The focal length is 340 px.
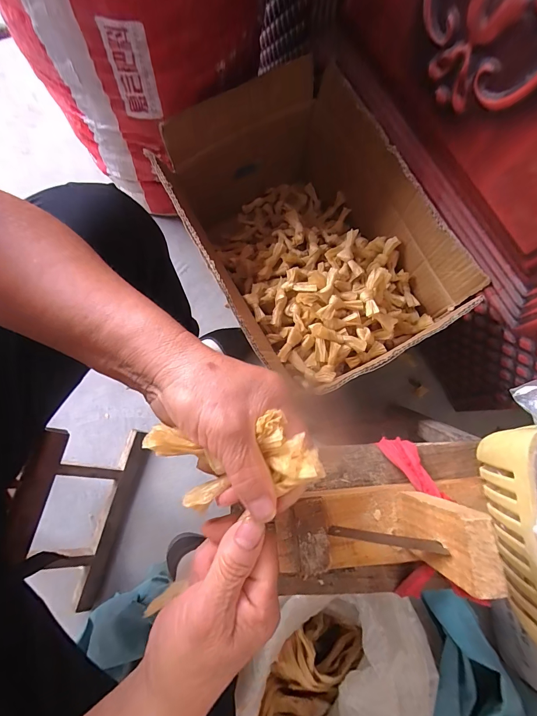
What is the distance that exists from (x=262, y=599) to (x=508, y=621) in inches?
21.59

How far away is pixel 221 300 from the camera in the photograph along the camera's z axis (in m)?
0.73

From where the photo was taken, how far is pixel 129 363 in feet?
0.72

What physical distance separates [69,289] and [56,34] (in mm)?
422

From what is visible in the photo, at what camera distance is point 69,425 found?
68.5 centimetres

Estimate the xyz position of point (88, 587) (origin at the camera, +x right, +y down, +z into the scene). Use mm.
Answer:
(-318, 405, 593)

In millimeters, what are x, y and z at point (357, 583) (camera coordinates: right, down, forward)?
(79, 200, 298)

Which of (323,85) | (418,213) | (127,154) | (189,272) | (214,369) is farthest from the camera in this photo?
(189,272)

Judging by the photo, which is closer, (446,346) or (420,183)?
(420,183)

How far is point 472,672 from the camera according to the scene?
490mm

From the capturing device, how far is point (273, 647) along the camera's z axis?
0.42 m

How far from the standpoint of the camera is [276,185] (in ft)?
2.32

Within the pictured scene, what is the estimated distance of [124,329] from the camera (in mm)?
214

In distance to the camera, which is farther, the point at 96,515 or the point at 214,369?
the point at 96,515

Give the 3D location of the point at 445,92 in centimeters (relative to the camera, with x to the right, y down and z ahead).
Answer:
(19.8, -29.6, 37.4)

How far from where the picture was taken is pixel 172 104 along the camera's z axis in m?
0.52

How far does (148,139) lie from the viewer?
561 mm

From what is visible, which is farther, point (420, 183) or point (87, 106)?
point (87, 106)

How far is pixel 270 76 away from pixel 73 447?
73.5cm

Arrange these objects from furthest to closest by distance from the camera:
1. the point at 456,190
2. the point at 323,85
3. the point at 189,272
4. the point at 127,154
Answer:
the point at 189,272 → the point at 127,154 → the point at 323,85 → the point at 456,190

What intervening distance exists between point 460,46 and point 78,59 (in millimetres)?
463

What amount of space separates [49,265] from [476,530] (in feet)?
1.02

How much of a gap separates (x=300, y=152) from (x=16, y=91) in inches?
29.65
